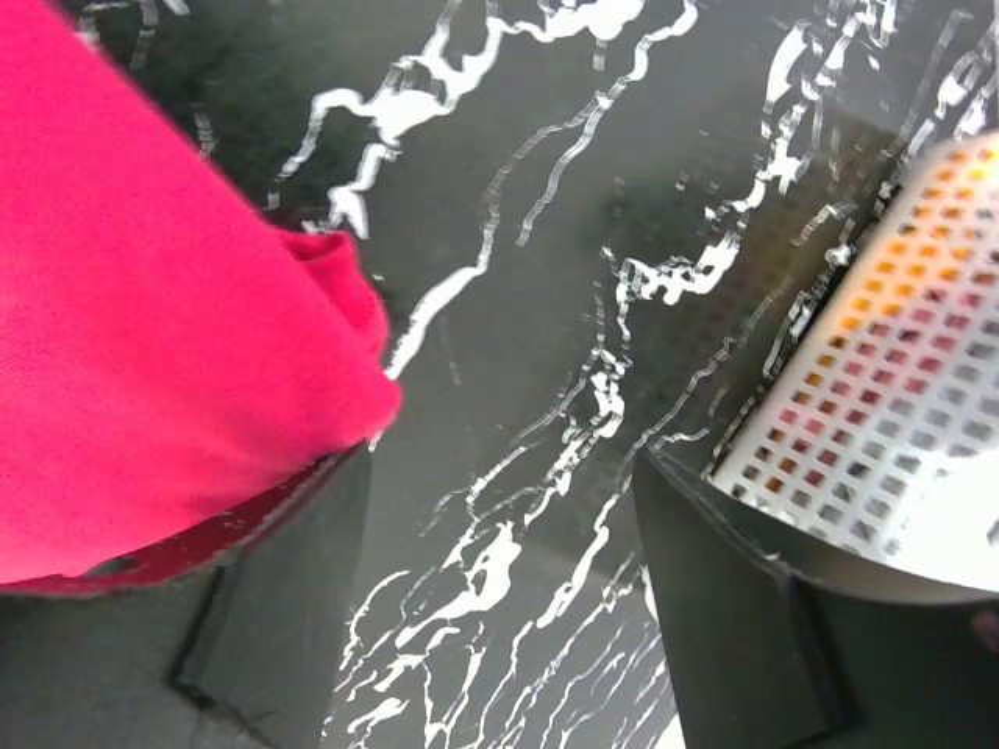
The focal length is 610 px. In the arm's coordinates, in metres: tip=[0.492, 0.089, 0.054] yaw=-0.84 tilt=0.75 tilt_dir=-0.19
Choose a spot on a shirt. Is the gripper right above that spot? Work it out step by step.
Shirt: pixel (142, 344)
Going straight down, the gripper lands at: (414, 399)
Gap right in the picture ≈ -0.066 m
Gap up in the picture ≈ 0.043 m
Picture right, in the arm's axes = (cos(yaw), sin(yaw)) = (cos(-0.84), sin(-0.84)) = (0.667, -0.745)
Picture up, in the arm's axes = (-sin(yaw), cos(yaw)) = (0.745, 0.667)
Move = gap right · picture right + gap up · picture up = -0.066 · (0.667, -0.745) + 0.043 · (0.745, 0.667) = (-0.012, 0.078) m
Goal = tip + move = (0.492, 0.089) + (-0.012, 0.078) = (0.480, 0.167) m
Distance to move = √((-0.012)² + 0.078²) = 0.079 m
Lined up (within 0.02 m)? 0.079 ≥ 0.02, so no
